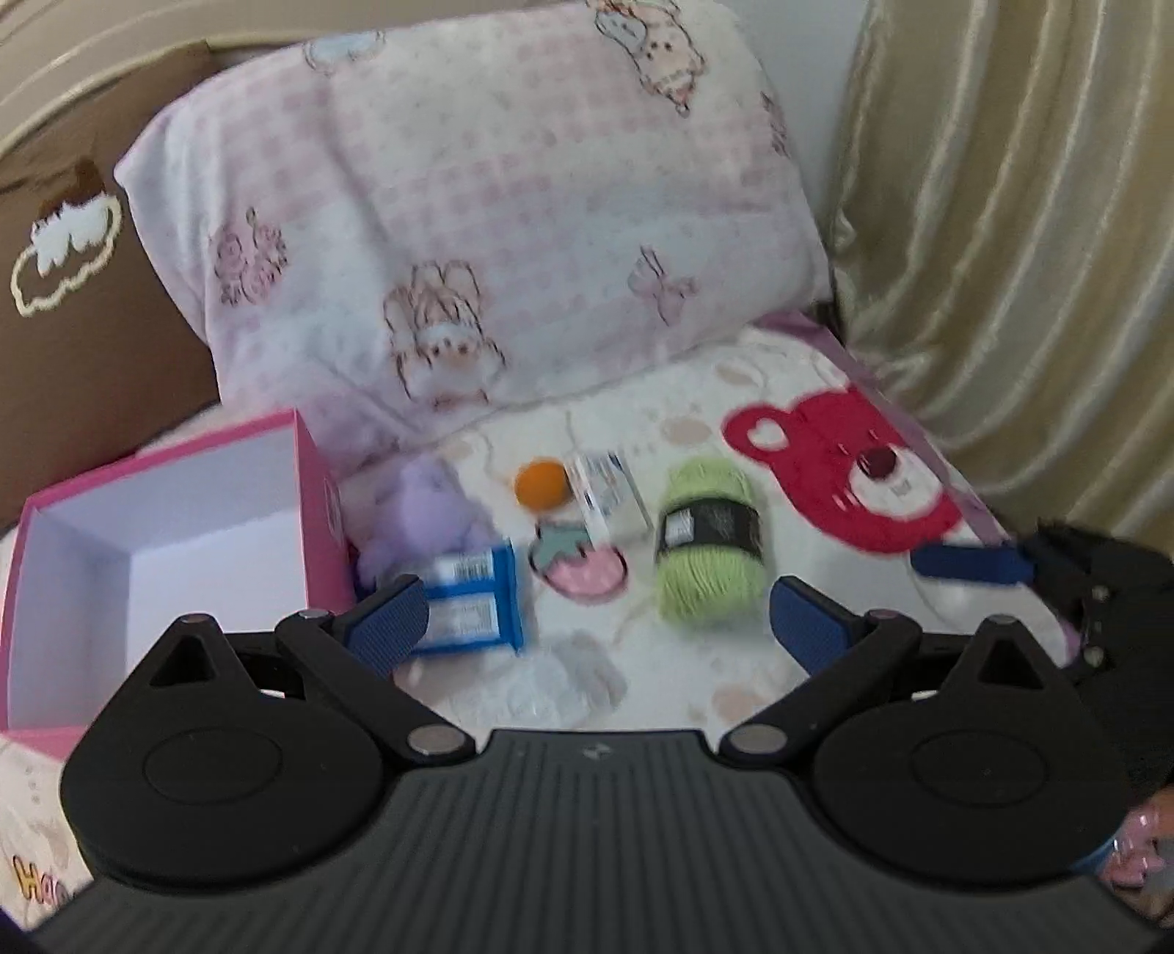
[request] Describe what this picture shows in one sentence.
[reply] A black two-fingered gripper is held over a bed or similar soft surface where an open pink-edged box, a purple plush toy, a ball of green yarn, a small orange ball-like object and some packets lie in front of a patterned pillow.
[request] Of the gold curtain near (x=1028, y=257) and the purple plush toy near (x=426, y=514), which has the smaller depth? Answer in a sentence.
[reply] Pretty sure it's the purple plush toy.
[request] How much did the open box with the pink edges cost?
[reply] The photo doesn't show what the box cost, so I can't tell.
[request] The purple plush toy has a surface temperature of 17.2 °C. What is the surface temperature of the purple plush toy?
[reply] The purple plush toy's surface temperature is 17.2 °C.
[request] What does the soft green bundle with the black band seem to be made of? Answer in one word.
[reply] Yarn
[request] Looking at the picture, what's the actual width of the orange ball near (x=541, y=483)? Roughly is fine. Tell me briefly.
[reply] 4cm wide.
